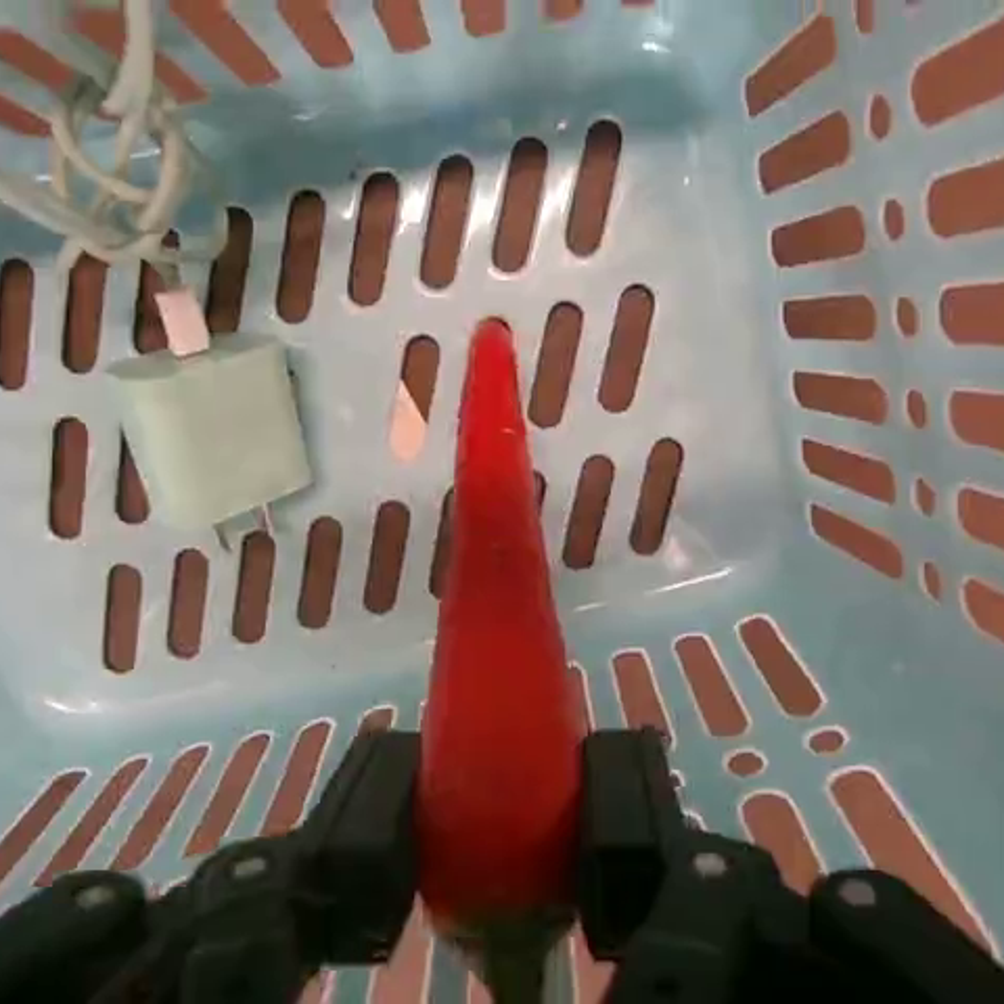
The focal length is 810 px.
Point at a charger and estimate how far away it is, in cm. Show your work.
Pixel: (216, 436)
Edges: (171, 292), (244, 512)
Size in the image = √((244 − 171)² + (512 − 292)²) = 232 px
Real size ≈ 6.2 cm
Depth = focal length × real size / size in the image = 810 × 6.2 / 232 = 21.6 cm
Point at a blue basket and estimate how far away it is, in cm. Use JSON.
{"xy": [973, 523], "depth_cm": 16.1}
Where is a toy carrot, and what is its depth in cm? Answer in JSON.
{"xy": [496, 628], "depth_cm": 14.1}
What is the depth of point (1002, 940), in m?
0.131
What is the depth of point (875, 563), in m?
0.205
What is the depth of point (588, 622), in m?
0.263
